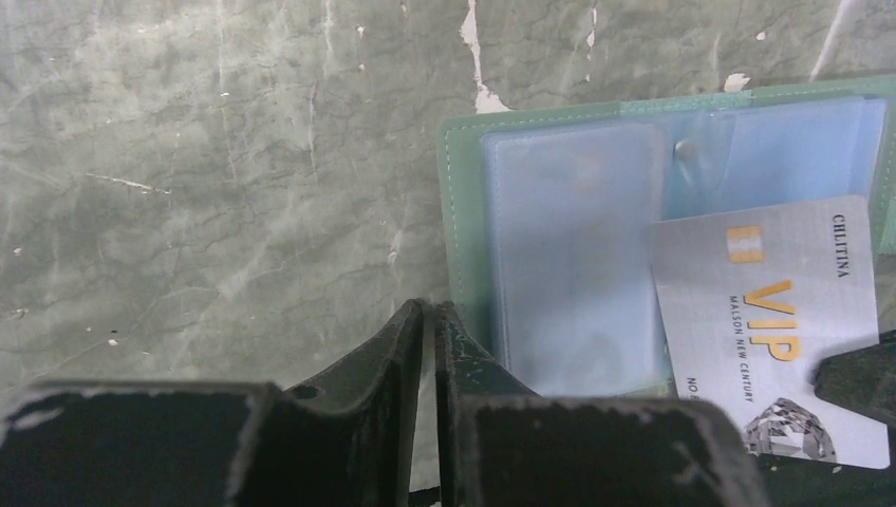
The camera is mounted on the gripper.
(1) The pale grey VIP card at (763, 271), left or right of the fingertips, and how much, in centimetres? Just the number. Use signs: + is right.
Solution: +9.9
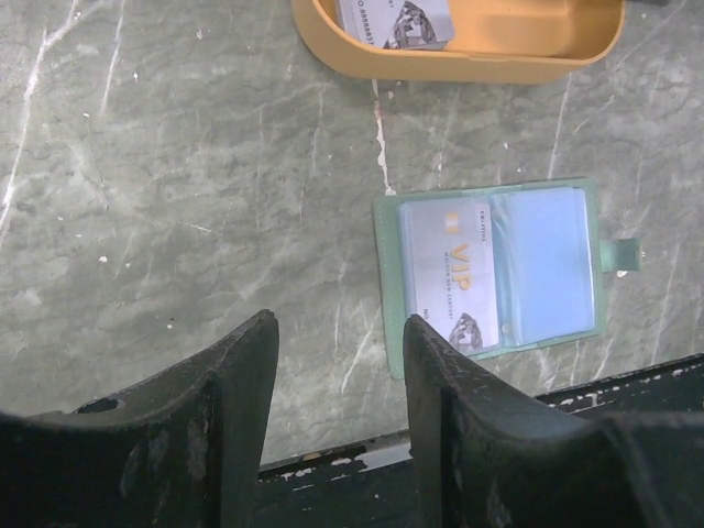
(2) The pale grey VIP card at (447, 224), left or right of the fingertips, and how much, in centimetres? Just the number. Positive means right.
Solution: +5.5
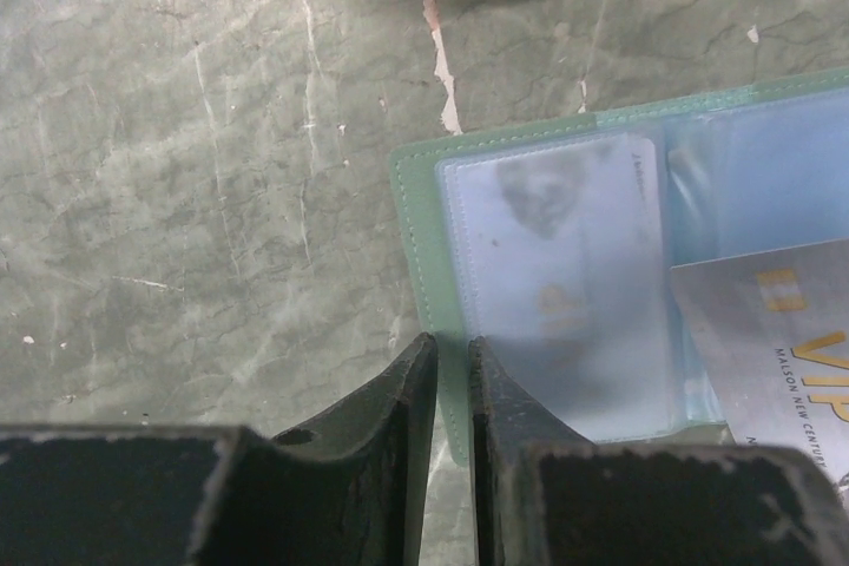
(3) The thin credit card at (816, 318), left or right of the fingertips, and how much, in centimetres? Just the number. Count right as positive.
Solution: +8.8
